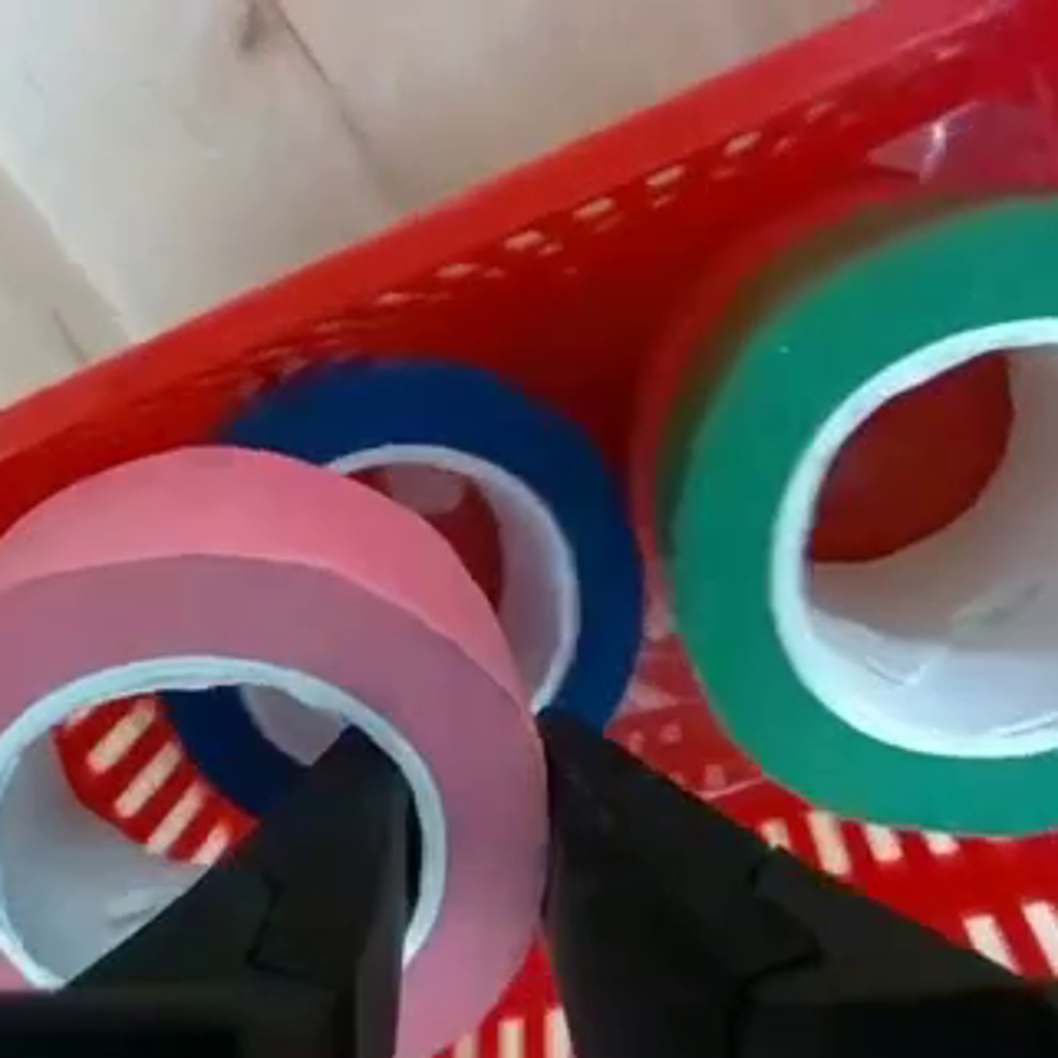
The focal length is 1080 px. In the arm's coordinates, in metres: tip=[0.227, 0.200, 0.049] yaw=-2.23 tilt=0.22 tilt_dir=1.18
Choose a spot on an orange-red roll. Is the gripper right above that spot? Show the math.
Orange-red roll: pixel (888, 463)
Spot straight below the gripper: (494, 770)
Error right in the picture ≈ 0.046 m
Error up in the picture ≈ 0.016 m
Picture right, in the arm's axes = (cos(yaw), sin(yaw)) = (cos(-2.23), sin(-2.23)) = (-0.612, -0.790)
Picture up, in the arm's axes = (-sin(yaw), cos(yaw)) = (0.790, -0.612)
Move = error right × picture right + error up × picture up = 0.046 × (-0.612, -0.790) + 0.016 × (0.790, -0.612) = (-0.016, -0.046) m
Goal = tip + move = (0.227, 0.200) + (-0.016, -0.046) = (0.211, 0.154) m
Length of the move = √((-0.016)² + (-0.046)²) = 0.049 m
Lined up (within 0.02 m)? 0.049 ≥ 0.02, so no
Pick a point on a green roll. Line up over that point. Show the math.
Green roll: pixel (1020, 496)
Spot straight below the gripper: (494, 770)
Error right in the picture ≈ 0.061 m
Error up in the picture ≈ 0.014 m
Picture right, in the arm's axes = (cos(yaw), sin(yaw)) = (cos(-2.23), sin(-2.23)) = (-0.612, -0.790)
Picture up, in the arm's axes = (-sin(yaw), cos(yaw)) = (0.790, -0.612)
Move = error right × picture right + error up × picture up = 0.061 × (-0.612, -0.790) + 0.014 × (0.790, -0.612) = (-0.026, -0.057) m
Goal = tip + move = (0.227, 0.200) + (-0.026, -0.057) = (0.201, 0.143) m
Length of the move = √((-0.026)² + (-0.057)²) = 0.063 m
Already lined up (within 0.02 m)? 0.063 ≥ 0.02, so no
